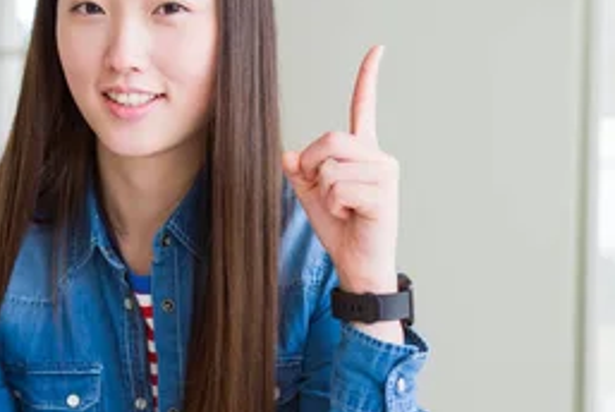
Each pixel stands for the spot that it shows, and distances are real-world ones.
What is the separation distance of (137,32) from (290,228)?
284mm

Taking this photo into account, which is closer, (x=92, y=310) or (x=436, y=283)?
(x=92, y=310)

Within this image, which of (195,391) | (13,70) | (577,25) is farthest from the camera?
(13,70)

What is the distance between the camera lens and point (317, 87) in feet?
7.55

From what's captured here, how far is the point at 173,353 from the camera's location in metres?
1.32

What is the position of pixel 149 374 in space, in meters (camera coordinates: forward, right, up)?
(1.34, -0.17, -0.18)

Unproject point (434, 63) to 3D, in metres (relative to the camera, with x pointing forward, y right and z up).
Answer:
(2.21, 0.22, 0.24)

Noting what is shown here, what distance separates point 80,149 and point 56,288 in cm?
16

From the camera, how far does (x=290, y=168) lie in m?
1.13

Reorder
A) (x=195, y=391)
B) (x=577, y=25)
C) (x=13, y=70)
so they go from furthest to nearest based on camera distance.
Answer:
(x=13, y=70)
(x=577, y=25)
(x=195, y=391)

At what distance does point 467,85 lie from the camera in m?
2.18

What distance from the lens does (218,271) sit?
4.00ft

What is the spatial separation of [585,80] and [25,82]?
112 centimetres

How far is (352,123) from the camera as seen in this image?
1179 millimetres

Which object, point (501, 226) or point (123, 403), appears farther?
point (501, 226)

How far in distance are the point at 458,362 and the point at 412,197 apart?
11.7 inches

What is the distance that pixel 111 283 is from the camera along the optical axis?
4.44 feet

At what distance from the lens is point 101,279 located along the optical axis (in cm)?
136

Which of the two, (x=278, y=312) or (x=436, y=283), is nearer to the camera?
(x=278, y=312)

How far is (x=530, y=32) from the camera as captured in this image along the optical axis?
7.07ft

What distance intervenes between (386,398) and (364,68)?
0.31 meters

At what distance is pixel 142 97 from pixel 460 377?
1.15 metres

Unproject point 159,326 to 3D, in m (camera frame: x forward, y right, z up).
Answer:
(1.32, -0.16, -0.13)
